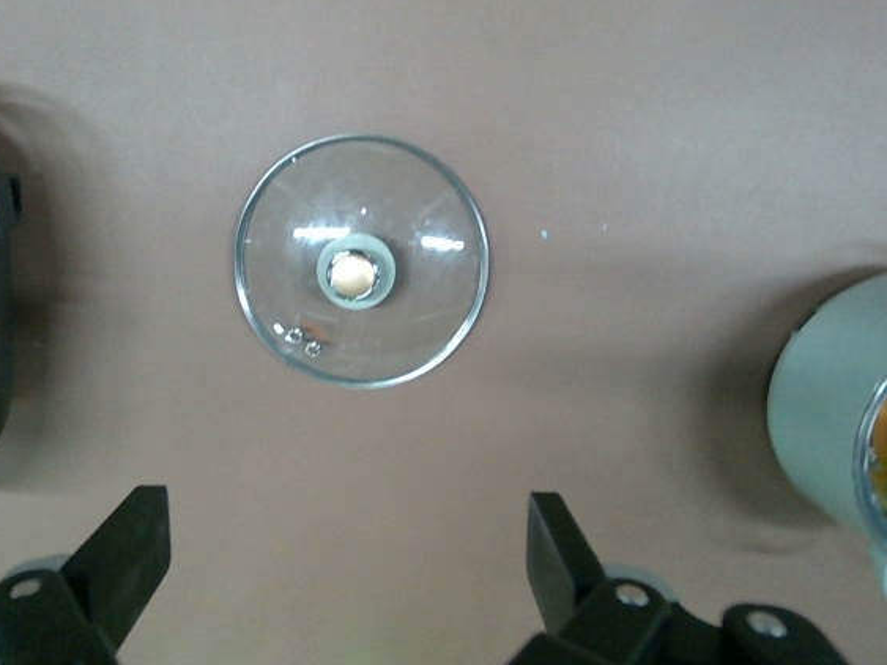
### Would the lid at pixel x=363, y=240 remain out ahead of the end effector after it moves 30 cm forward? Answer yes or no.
Yes.

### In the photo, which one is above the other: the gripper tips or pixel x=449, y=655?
The gripper tips.

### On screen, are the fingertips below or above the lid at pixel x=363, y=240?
Below.

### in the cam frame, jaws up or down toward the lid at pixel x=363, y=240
Up.

